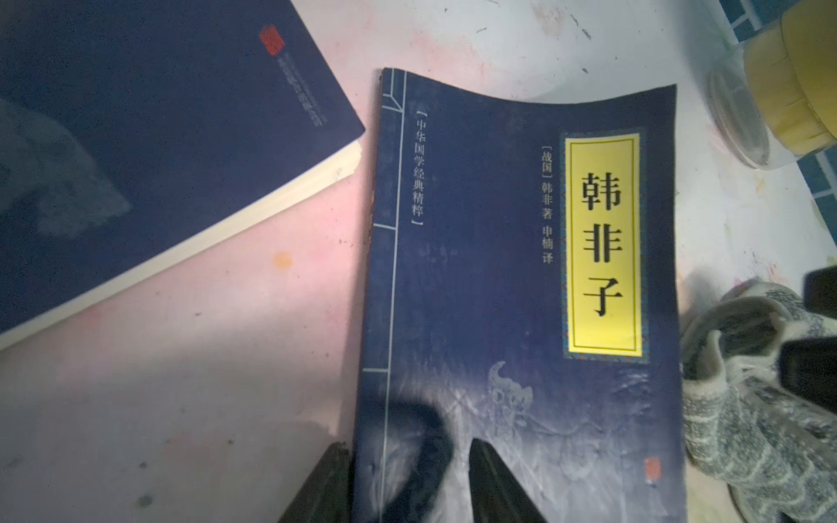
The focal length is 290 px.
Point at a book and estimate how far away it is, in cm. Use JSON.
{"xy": [476, 295], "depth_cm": 11.5}
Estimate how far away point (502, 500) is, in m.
0.066
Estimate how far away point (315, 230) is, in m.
0.107
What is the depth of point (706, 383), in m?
0.150
